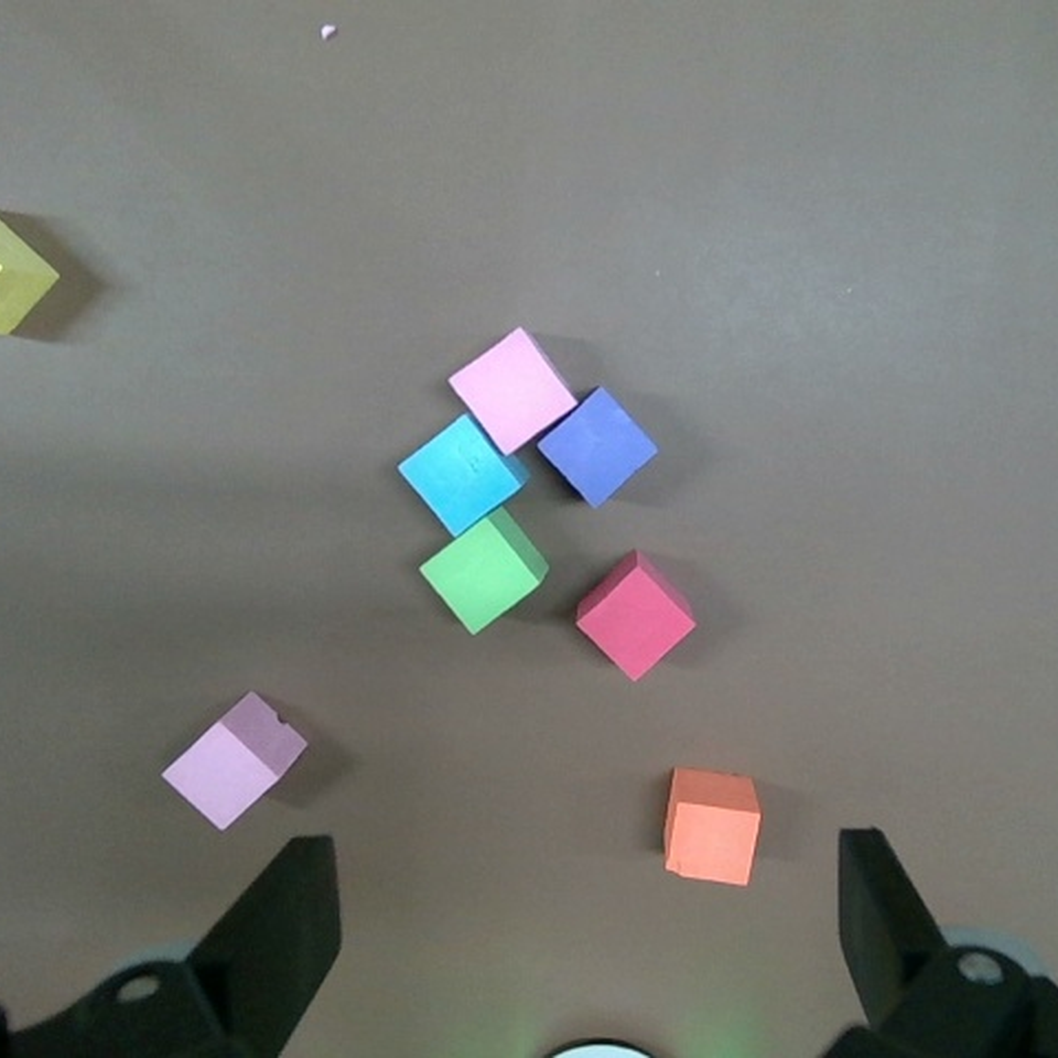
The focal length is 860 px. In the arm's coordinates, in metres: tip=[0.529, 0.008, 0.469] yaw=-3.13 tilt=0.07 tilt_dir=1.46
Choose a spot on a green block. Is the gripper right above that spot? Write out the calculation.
Green block: at (492, 563)
Going straight down, the gripper lands at: (630, 495)
Gap right in the image ≈ -0.093 m
Gap up in the image ≈ -0.037 m
Image right, in the arm's axes = (cos(yaw), sin(yaw)) = (cos(-3.13), sin(-3.13)) = (-1.000, -0.012)
Image up, in the arm's axes = (-sin(yaw), cos(yaw)) = (0.012, -1.000)
Move = gap right × image right + gap up × image up = -0.093 × (-1.000, -0.012) + (-0.037) × (0.012, -1.000) = (0.093, 0.038) m
Goal = tip + move = (0.529, 0.008) + (0.093, 0.038) = (0.622, 0.046) m
Length of the move = √(0.093² + 0.038²) = 0.100 m
Lined up (within 0.02 m)? 0.100 ≥ 0.02, so no
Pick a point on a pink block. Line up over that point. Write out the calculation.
Pink block: at (512, 386)
Going straight down, the gripper lands at: (630, 495)
Gap right in the image ≈ -0.075 m
Gap up in the image ≈ 0.081 m
Image right, in the arm's axes = (cos(yaw), sin(yaw)) = (cos(-3.13), sin(-3.13)) = (-1.000, -0.012)
Image up, in the arm's axes = (-sin(yaw), cos(yaw)) = (0.012, -1.000)
Move = gap right × image right + gap up × image up = -0.075 × (-1.000, -0.012) + 0.081 × (0.012, -1.000) = (0.076, -0.080) m
Goal = tip + move = (0.529, 0.008) + (0.076, -0.080) = (0.605, -0.072) m
Length of the move = √(0.076² + (-0.080)²) = 0.110 m
Lined up to begin with (within 0.02 m)? 0.110 ≥ 0.02, so no
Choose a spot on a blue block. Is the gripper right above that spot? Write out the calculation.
Blue block: at (457, 472)
Going straight down, the gripper lands at: (630, 495)
Gap right in the image ≈ -0.115 m
Gap up in the image ≈ 0.024 m
Image right, in the arm's axes = (cos(yaw), sin(yaw)) = (cos(-3.13), sin(-3.13)) = (-1.000, -0.012)
Image up, in the arm's axes = (-sin(yaw), cos(yaw)) = (0.012, -1.000)
Move = gap right × image right + gap up × image up = -0.115 × (-1.000, -0.012) + 0.024 × (0.012, -1.000) = (0.115, -0.023) m
Goal = tip + move = (0.529, 0.008) + (0.115, -0.023) = (0.644, -0.015) m
Length of the move = √(0.115² + (-0.023)²) = 0.117 m
Lined up (within 0.02 m)? 0.117 ≥ 0.02, so no
